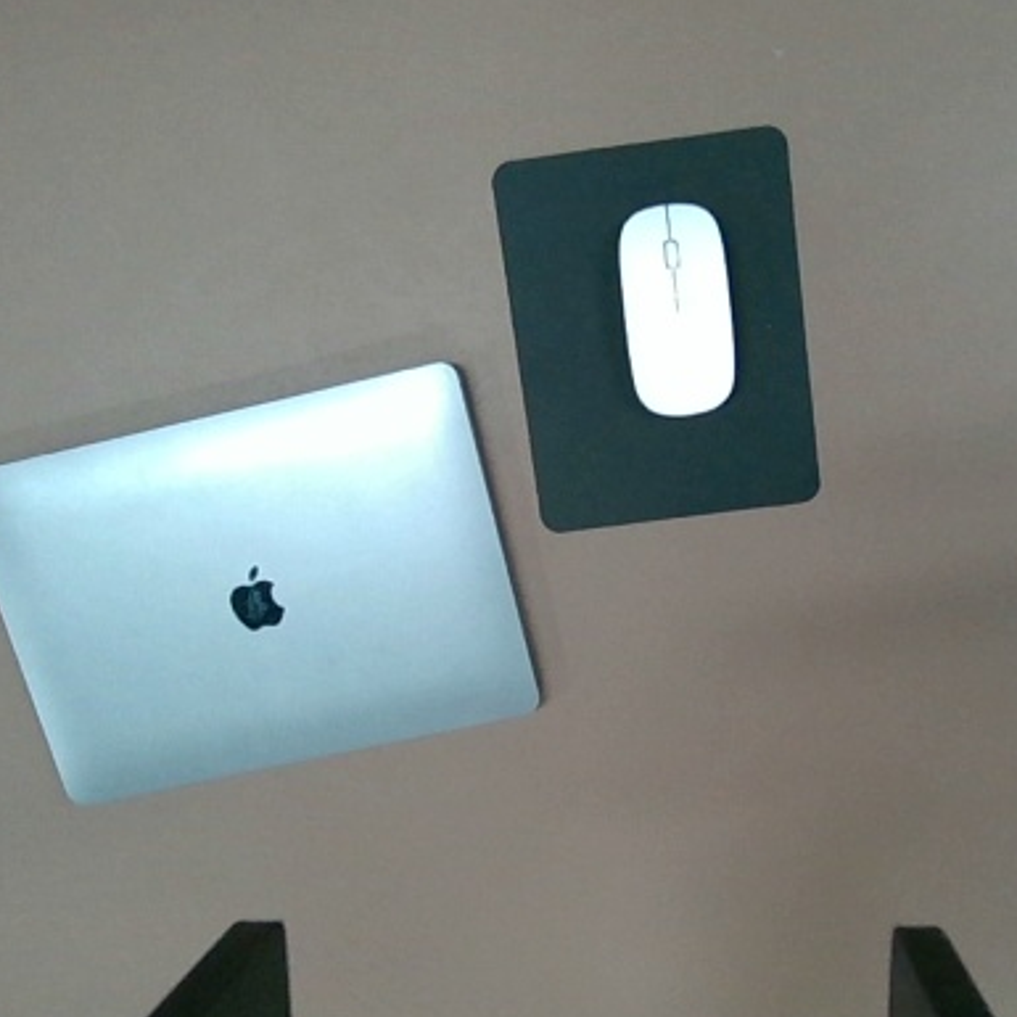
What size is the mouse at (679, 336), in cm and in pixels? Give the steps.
True size ~ 11.5 cm
Endpoints: (666, 203), (688, 416)
Size in the image = sqrt((688 - 666)**2 + (416 - 203)**2) = 214 px
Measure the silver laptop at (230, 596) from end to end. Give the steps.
True size ~ 30.5 cm
Endpoints: (15, 647), (498, 534)
Size in the image = sqrt((498 - 15)**2 + (647 - 534)**2) = 496 px
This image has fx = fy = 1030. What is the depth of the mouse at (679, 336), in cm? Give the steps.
Distance = focal length * true size / size in the image = 1030 * 11.5 / 214 = 55.4 cm
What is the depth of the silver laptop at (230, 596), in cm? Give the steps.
Distance = focal length * true size / size in the image = 1030 * 30.5 / 496 = 63.3 cm
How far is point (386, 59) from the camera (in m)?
0.555
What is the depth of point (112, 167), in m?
0.567
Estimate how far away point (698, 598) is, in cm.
61.5
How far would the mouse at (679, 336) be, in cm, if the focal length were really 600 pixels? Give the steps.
Distance = focal length * true size / size in the image = 600 * 11.5 / 214 = 32.2 cm
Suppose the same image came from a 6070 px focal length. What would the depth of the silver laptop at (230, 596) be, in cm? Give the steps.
Distance = focal length * true size / size in the image = 6070 * 30.5 / 496 = 373.3 cm
